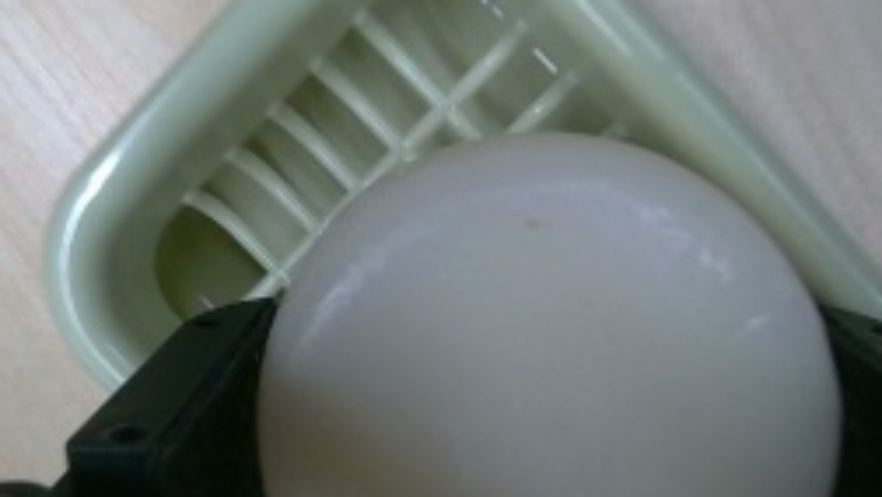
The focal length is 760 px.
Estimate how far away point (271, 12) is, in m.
0.093
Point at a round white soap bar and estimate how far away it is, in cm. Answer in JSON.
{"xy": [547, 404], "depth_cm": 7.3}
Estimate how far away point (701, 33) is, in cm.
12.1
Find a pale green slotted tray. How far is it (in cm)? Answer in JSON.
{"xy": [428, 29], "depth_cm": 11.9}
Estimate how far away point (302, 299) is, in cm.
7.6
